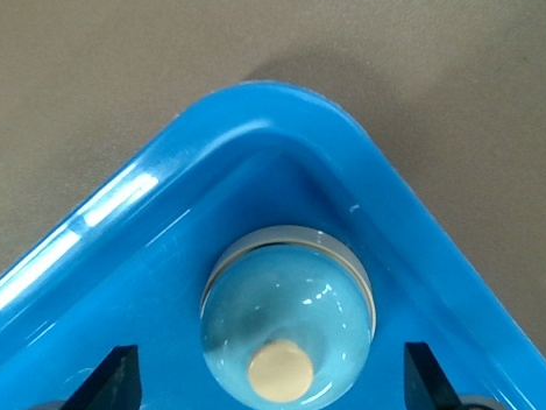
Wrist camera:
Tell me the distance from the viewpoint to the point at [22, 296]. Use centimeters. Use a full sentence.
The distance between the lens and the point at [22, 296] is 14.8 centimeters.
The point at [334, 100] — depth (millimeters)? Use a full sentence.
Seen from the camera, the point at [334, 100] lies at a depth of 155 millimeters.
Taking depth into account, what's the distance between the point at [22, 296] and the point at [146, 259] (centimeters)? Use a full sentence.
Taking depth into account, the point at [22, 296] and the point at [146, 259] are 4.2 centimeters apart.
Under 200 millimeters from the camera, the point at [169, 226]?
yep
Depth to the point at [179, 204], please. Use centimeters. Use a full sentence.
In this image, the depth of the point at [179, 204] is roughly 16.0 centimeters.
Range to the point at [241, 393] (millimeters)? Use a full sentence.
The point at [241, 393] lies at roughly 149 millimeters from the camera.
